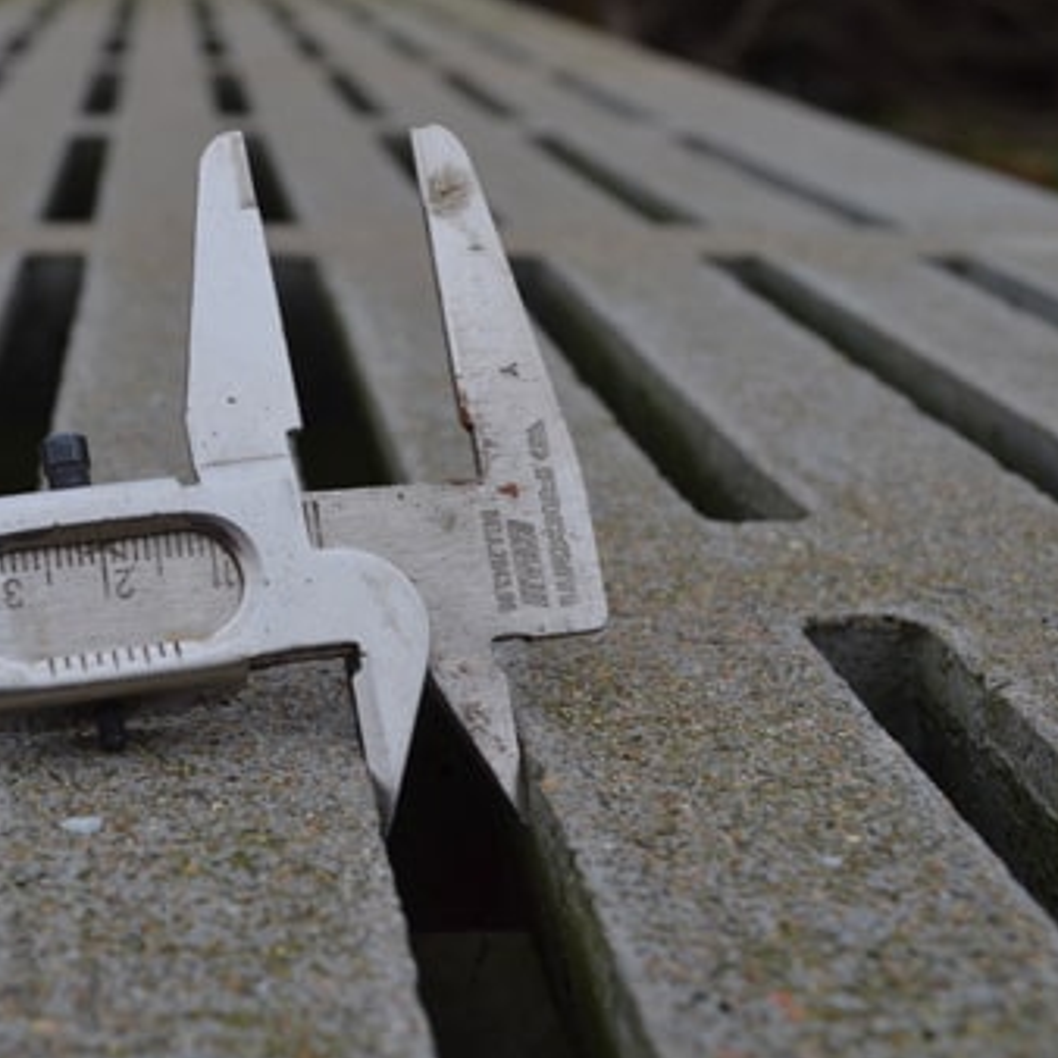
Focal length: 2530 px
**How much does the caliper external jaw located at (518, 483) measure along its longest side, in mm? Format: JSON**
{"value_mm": 58}

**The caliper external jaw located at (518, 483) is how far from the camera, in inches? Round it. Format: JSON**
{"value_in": 9}

